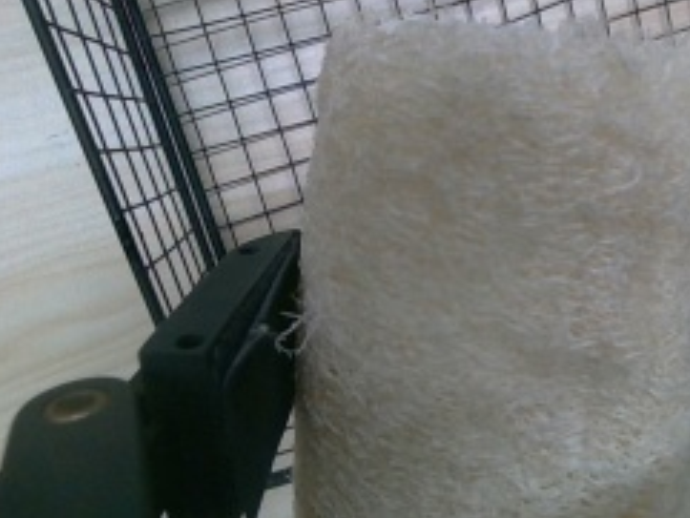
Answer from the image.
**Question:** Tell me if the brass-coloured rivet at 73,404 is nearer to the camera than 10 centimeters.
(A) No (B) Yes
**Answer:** B

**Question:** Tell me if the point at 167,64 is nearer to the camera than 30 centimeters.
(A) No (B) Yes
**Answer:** B

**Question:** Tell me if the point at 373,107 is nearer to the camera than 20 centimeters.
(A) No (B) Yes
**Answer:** B

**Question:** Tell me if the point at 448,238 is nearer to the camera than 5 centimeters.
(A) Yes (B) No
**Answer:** B

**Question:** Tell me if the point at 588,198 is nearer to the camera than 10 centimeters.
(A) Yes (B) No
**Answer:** A

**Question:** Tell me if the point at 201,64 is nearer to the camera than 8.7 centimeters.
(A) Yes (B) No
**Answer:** B

